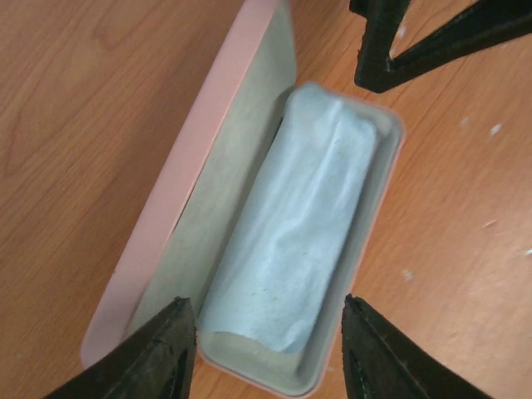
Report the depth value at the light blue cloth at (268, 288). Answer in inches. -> 7.0 in
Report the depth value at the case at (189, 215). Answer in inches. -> 4.7 in
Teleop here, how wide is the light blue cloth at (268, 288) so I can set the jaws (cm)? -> 6.1 cm
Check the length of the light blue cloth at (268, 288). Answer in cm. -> 14.1 cm
